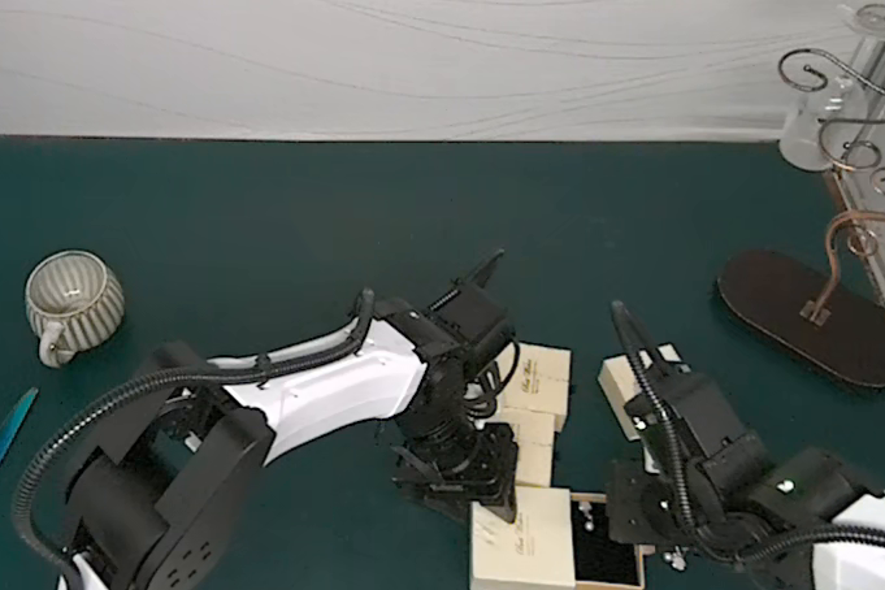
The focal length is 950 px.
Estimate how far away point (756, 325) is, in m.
1.051
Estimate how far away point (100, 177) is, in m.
1.222
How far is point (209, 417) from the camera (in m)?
0.580
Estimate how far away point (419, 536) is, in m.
0.884
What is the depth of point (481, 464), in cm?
82.1
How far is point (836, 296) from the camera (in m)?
1.025
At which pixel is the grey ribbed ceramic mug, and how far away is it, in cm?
(74, 294), 107.4 cm
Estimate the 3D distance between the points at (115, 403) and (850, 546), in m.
0.427
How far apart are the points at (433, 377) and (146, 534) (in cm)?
25.7
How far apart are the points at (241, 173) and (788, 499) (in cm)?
81.7
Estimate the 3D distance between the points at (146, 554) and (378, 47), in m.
0.768
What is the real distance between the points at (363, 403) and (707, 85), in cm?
78.2
